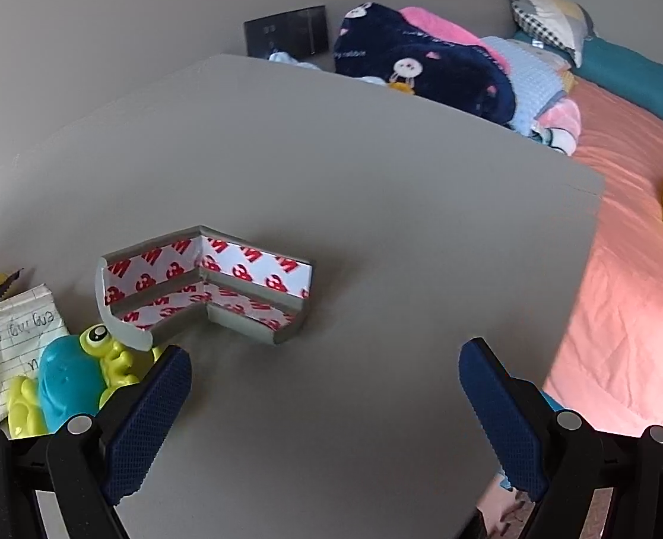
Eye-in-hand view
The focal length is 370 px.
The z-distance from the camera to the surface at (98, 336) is 11.8 cm.
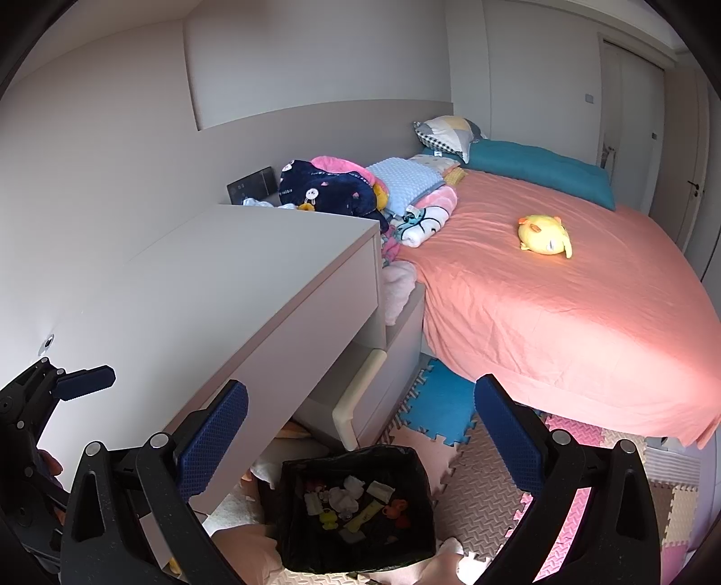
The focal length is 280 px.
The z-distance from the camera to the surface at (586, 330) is 58.5 cm.
